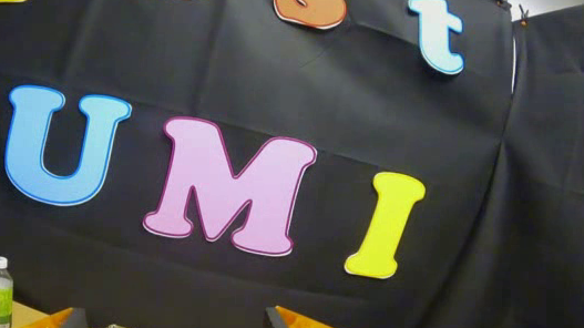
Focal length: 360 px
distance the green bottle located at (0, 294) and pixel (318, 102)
84.1cm
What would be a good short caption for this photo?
Colourful cut-out letters brighten up a dark backdrop.
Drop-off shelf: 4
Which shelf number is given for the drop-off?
The drop-off shelf is number 4.
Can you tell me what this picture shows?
It shows a blue U, a pink M and a yellow I on a black backdrop, with parts of other letters above and part of a bottle at the lower left.
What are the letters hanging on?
They are on a black sheet of material with some creases and folds in it.
